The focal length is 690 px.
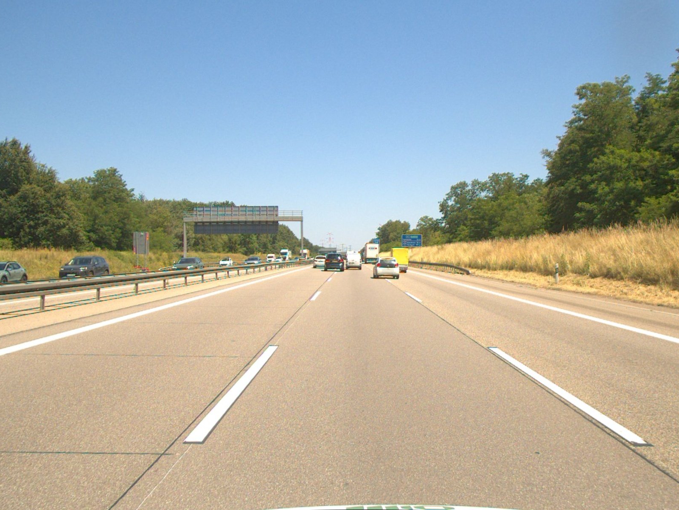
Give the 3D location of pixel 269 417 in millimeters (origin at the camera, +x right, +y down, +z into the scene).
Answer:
(-658, 1453, 6462)

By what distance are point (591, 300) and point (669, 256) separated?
4.68 metres

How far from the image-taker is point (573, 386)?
792 centimetres

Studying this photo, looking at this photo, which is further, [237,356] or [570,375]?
[237,356]

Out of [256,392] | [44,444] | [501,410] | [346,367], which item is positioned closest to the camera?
[44,444]

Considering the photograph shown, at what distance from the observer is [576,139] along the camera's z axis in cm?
6294

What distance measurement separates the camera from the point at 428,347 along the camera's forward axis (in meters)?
11.3

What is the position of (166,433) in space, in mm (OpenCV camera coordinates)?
(-1449, 1430, 5827)

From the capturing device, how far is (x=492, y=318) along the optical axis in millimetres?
16696

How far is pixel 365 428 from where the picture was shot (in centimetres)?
612

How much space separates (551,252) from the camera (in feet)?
138

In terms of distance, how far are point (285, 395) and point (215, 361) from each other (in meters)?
2.49

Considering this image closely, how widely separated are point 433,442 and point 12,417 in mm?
3877

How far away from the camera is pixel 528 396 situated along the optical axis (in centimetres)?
733

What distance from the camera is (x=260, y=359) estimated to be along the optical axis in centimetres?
1031

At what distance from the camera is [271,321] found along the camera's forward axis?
15713mm

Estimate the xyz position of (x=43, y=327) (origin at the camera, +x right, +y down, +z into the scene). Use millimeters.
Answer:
(-5889, 1377, 13869)

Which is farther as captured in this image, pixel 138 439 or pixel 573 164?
pixel 573 164

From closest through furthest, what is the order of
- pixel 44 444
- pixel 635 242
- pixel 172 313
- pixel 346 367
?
pixel 44 444 → pixel 346 367 → pixel 172 313 → pixel 635 242

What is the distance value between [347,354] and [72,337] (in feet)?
17.2

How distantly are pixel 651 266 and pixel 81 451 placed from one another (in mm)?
27086

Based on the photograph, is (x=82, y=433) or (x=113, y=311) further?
(x=113, y=311)

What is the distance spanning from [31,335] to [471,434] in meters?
9.55
